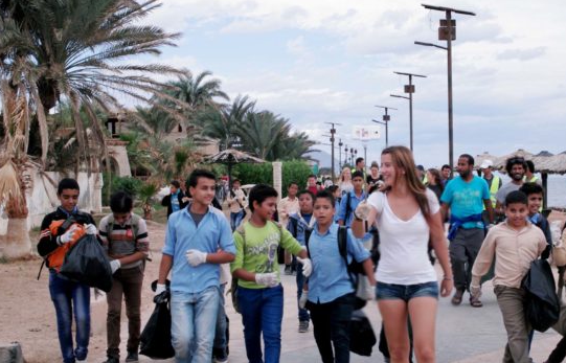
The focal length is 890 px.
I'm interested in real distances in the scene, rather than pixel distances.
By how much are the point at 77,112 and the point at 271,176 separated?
27.3 m

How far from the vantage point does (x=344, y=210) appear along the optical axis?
10832 millimetres

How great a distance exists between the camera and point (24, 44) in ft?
80.4

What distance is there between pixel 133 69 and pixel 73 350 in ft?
64.8

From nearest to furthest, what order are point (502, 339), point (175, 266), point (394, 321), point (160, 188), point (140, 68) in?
1. point (394, 321)
2. point (175, 266)
3. point (502, 339)
4. point (140, 68)
5. point (160, 188)

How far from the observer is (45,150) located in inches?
955

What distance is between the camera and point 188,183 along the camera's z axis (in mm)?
7026

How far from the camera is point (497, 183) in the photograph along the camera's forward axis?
16.7 metres

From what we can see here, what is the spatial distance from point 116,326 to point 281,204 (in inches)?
253

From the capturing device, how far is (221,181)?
96.2ft

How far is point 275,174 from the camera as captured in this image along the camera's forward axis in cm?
4211

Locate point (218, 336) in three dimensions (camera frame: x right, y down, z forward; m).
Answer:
(-0.57, 1.36, 7.84)

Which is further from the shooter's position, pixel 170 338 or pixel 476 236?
pixel 476 236

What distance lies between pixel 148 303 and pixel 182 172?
2049 centimetres

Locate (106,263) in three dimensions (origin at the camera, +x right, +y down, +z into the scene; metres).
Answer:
(-1.43, 0.66, 7.29)

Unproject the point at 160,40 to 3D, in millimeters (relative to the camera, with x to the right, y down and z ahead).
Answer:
(-3616, -4174, 26490)

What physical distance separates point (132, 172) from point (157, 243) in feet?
84.8

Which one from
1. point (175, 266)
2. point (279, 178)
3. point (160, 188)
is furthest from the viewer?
point (279, 178)

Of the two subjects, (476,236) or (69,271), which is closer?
(69,271)

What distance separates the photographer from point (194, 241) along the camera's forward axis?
668 centimetres

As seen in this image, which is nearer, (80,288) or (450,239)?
(80,288)

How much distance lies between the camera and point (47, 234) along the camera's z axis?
741 cm

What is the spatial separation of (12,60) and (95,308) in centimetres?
1739
